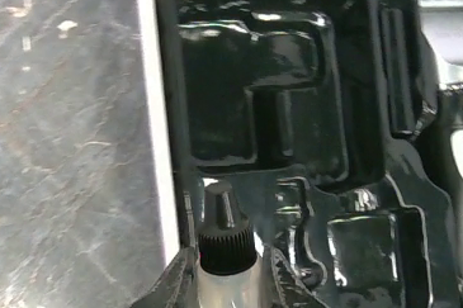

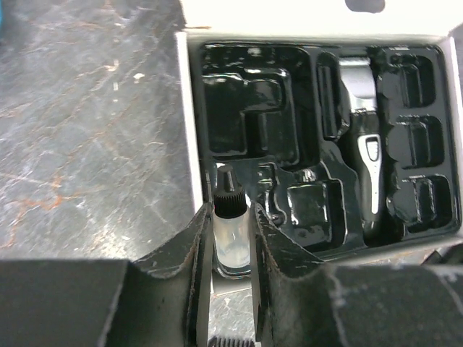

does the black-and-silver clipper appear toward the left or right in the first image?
Right.

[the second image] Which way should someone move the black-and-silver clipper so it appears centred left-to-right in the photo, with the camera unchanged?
Left.

